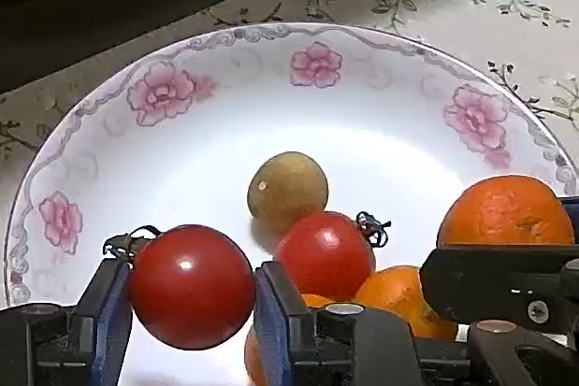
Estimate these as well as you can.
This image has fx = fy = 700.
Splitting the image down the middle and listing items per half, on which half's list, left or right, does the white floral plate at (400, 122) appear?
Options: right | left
right

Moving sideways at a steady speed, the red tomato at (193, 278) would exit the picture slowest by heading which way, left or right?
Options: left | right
right

